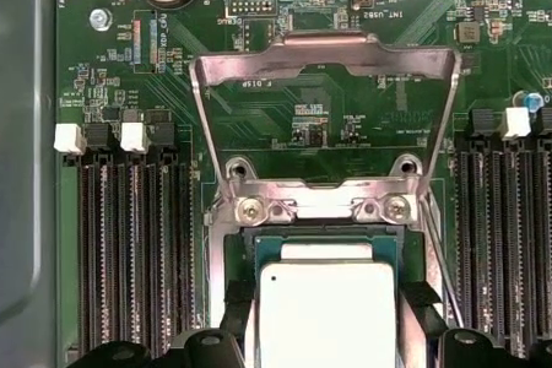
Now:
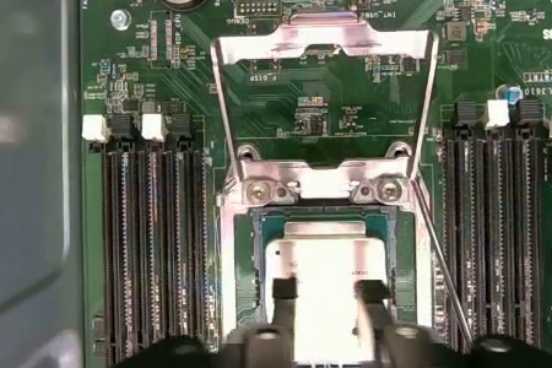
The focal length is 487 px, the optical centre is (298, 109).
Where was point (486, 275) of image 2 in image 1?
[504, 302]
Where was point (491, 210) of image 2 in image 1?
[509, 230]
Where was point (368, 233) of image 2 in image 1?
[375, 257]
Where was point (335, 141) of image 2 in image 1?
[336, 153]
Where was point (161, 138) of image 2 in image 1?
[142, 149]
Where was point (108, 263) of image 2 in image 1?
[84, 288]
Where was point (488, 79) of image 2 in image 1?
[504, 84]
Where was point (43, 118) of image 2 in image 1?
[11, 127]
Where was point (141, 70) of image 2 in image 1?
[123, 75]
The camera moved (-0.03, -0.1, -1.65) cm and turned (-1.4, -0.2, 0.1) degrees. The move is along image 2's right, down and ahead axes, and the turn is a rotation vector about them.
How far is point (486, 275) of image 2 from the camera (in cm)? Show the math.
Same point in image 1: (504, 302)
Lens distortion: small
Corrected for the turn = (504, 302) rotated by (1.4, 0.2, -0.1) degrees = (504, 288)
Shift in x = 504 − 486 = 18 px
Pixels from centre = 504 − 298 = 206 px
Depth = (focal length × move right − pixels from centre × move ahead) / shift = (487 × (-0.03) − 206 × (-1.65)) / 18 = (-14.61 − (-339.9)) / 18 = 325.29 / 18 = 18.1 cm
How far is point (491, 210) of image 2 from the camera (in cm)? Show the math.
Same point in image 1: (509, 230)
Lens distortion: small
Corrected for the turn = (509, 230) rotated by (1.4, 0.2, -0.1) degrees = (510, 217)
Shift in x = 510 − 491 = 19 px
Pixels from centre = 510 − 298 = 212 px
Depth = (focal length × move right − pixels from centre × move ahead) / shift = (487 × (-0.03) − 212 × (-1.65)) / 19 = (-14.61 − (-349.8)) / 19 = 335.19 / 19 = 17.6 cm
